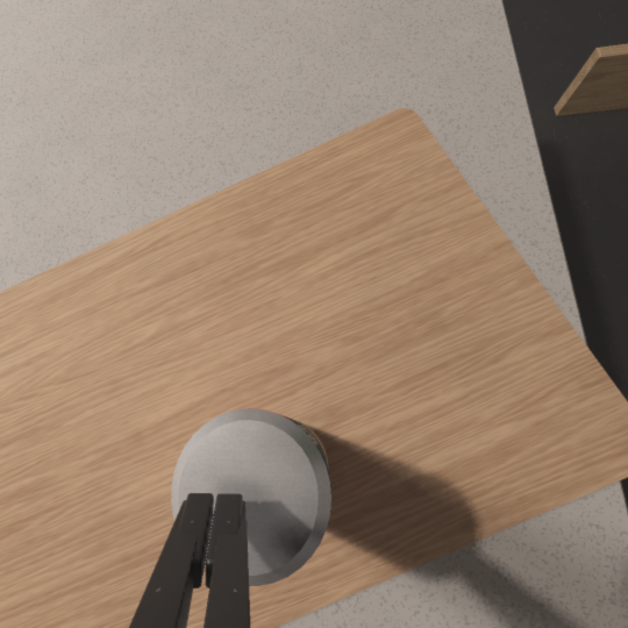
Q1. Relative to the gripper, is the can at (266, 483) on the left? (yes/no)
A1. No.

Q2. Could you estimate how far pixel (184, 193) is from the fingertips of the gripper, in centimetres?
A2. 26.7 cm.

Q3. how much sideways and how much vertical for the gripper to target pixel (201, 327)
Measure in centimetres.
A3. Left by 2.8 cm, up by 1.9 cm.

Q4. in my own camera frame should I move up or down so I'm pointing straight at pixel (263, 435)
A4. Up.

